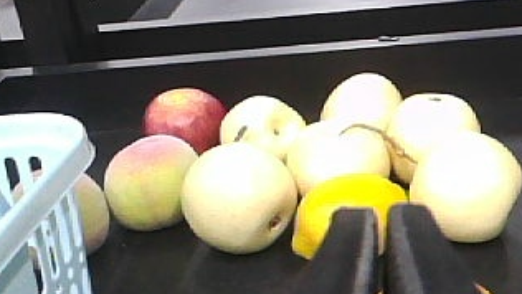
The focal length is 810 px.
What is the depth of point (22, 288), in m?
0.433
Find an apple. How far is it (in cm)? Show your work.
Position in the image: (240, 190)
Edges: (199, 157), (278, 237)
Apparent span = √((278 − 199)² + (237 − 157)²) = 112 px
Physical span ≈ 8.5 cm
Depth = focal length × physical span ÷ apparent span = 810 × 8.5 ÷ 112 = 61.5 cm
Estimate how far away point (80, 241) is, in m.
0.508
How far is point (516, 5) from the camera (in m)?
0.914
